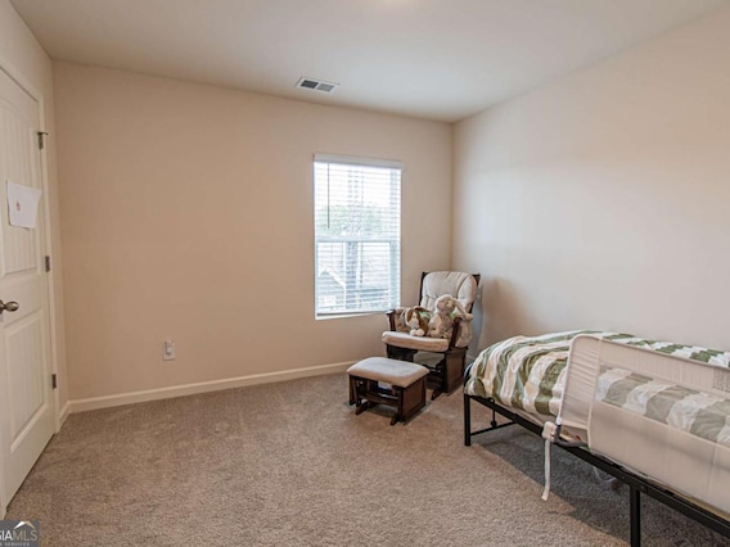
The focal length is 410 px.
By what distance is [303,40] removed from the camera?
2640 millimetres

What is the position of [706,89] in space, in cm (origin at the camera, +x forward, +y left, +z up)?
(231, -193, 104)

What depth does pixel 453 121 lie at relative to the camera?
438 cm

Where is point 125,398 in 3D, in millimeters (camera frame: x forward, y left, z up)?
(3253, 1871, -979)

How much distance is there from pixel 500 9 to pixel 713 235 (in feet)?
5.73

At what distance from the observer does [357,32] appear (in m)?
2.54

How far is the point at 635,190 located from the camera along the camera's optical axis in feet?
8.85

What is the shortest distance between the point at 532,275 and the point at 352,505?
2.41 m

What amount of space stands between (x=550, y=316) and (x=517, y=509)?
1.79 metres

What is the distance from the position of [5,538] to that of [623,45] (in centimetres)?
421

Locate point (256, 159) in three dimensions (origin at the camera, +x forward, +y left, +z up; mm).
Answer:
(3598, 941, 988)

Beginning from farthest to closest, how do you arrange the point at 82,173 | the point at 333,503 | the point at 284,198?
the point at 284,198
the point at 82,173
the point at 333,503

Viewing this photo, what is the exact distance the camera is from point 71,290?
3075 millimetres

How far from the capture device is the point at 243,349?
12.0ft

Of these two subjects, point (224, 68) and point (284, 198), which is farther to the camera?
point (284, 198)

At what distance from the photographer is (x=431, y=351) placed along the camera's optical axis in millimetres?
3425

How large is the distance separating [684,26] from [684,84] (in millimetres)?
325

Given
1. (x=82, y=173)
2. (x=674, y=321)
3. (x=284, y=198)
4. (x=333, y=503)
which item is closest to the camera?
(x=333, y=503)

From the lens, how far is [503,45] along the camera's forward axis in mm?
2682

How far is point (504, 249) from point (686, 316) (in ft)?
5.29

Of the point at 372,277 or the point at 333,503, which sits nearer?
the point at 333,503

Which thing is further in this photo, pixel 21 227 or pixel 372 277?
pixel 372 277

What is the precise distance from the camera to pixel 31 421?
2386 mm
